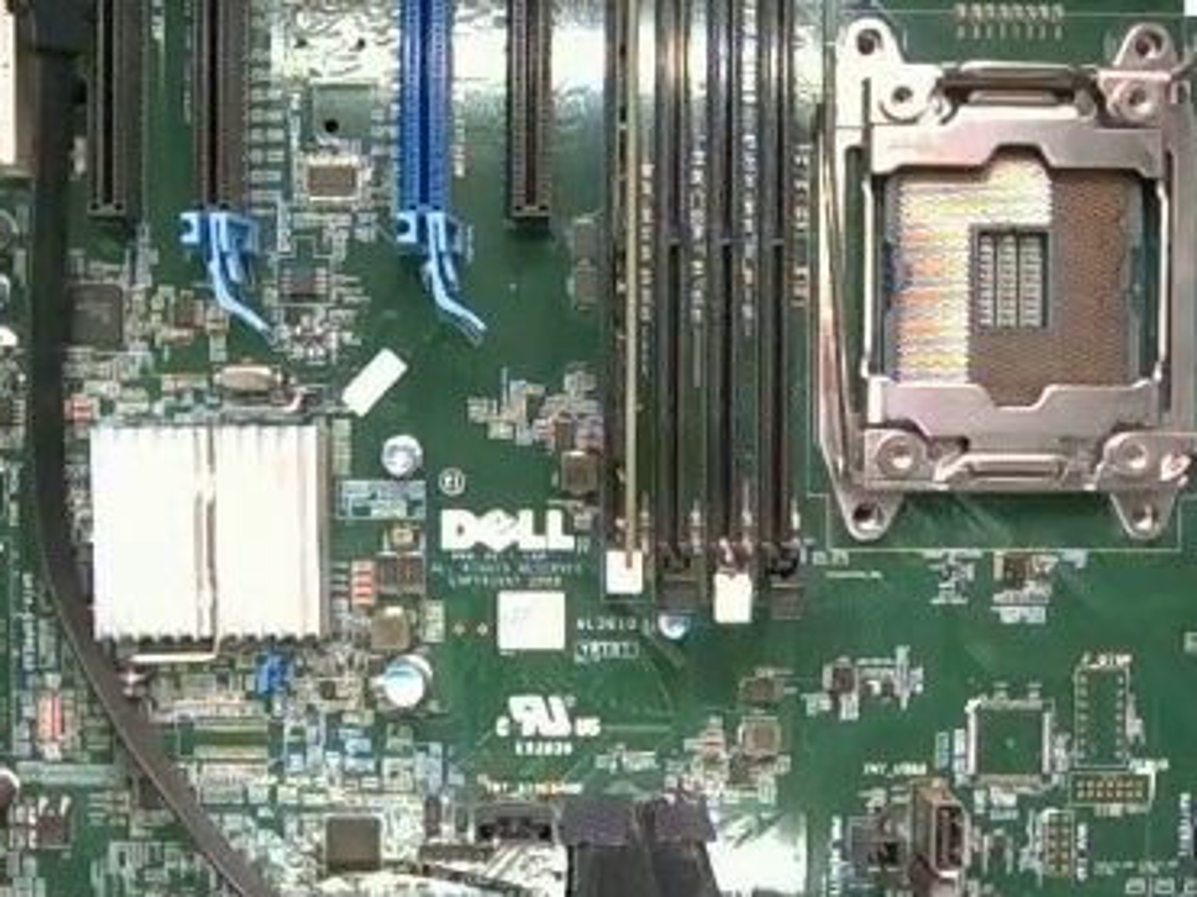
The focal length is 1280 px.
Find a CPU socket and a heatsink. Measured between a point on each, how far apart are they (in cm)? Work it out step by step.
CPU socket: pixel (1011, 204), depth ≈ 25.2 cm
Heatsink: pixel (208, 517), depth ≈ 24.6 cm
Gap across the image ≈ 17.0 cm
Depth gap = 25.2 - 24.6 = 0.6 cm
Total distance = √(gap across the image² + depth gap²) = √(17.0² + 0.6²) = 17.0 cm
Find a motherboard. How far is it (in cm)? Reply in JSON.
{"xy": [701, 327], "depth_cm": 25.3}
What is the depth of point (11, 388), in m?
0.255
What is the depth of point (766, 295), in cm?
25.2
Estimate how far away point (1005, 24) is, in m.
0.254
